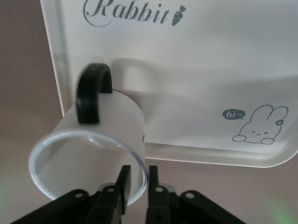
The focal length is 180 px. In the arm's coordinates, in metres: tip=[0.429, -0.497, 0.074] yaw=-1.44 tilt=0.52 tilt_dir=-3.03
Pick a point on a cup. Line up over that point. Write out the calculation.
Cup: at (95, 154)
Spot straight below the gripper: (139, 182)
Gap right in the picture ≈ -0.052 m
Gap up in the picture ≈ -0.010 m (measured in the arm's xy plane; from this camera angle, the point appears above the landing spot)
Picture right, in the arm's axes = (cos(yaw), sin(yaw)) = (cos(-1.44), sin(-1.44)) = (0.130, -0.991)
Picture up, in the arm's axes = (-sin(yaw), cos(yaw)) = (0.991, 0.130)
Move = gap right × picture right + gap up × picture up = -0.052 × (0.130, -0.991) + (-0.010) × (0.991, 0.130) = (-0.017, 0.050) m
Goal = tip + move = (0.429, -0.497) + (-0.017, 0.050) = (0.412, -0.447) m
Distance to move = √((-0.017)² + 0.050²) = 0.053 m
Already lined up (within 0.02 m)? 0.053 ≥ 0.02, so no
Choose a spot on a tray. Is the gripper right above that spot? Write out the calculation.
Tray: at (209, 70)
Spot straight below the gripper: (139, 182)
Gap right in the picture ≈ 0.072 m
Gap up in the picture ≈ 0.075 m
Picture right, in the arm's axes = (cos(yaw), sin(yaw)) = (cos(-1.44), sin(-1.44)) = (0.130, -0.991)
Picture up, in the arm's axes = (-sin(yaw), cos(yaw)) = (0.991, 0.130)
Move = gap right × picture right + gap up × picture up = 0.072 × (0.130, -0.991) + 0.075 × (0.991, 0.130) = (0.084, -0.062) m
Goal = tip + move = (0.429, -0.497) + (0.084, -0.062) = (0.513, -0.559) m
Distance to move = √(0.084² + (-0.062)²) = 0.104 m
Lined up (within 0.02 m)? 0.104 ≥ 0.02, so no
